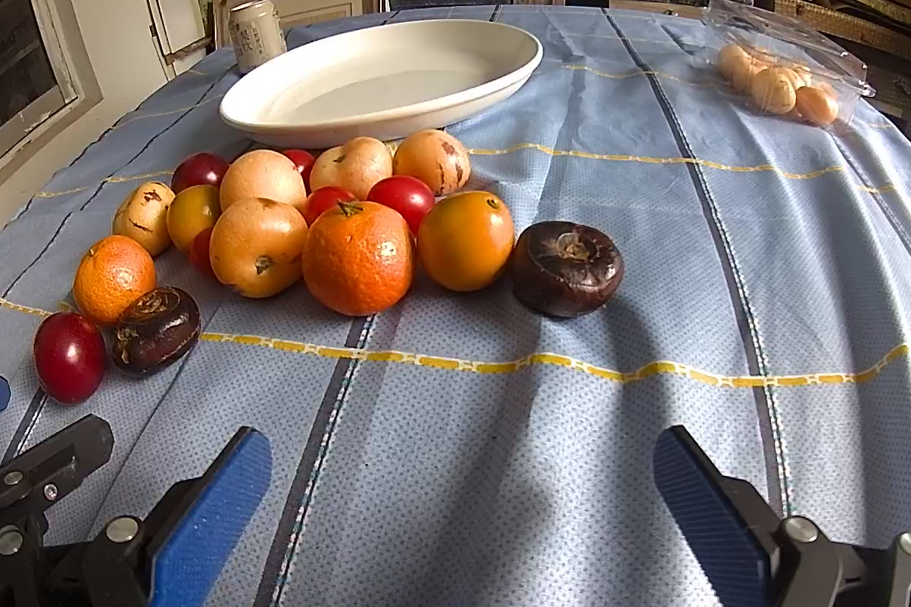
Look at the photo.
Tap the red tomato at column 407, row 194 on its side farthest from the pale yellow fruit at column 141, row 218. Does it scoot right or left as the camera sees it?
Options: left | right
left
Suppose the red tomato at column 407, row 194 slid a tiny bit left within the picture. Would its on-screen distance from the pale yellow fruit at column 141, row 218 grow?
Options: no | yes
no
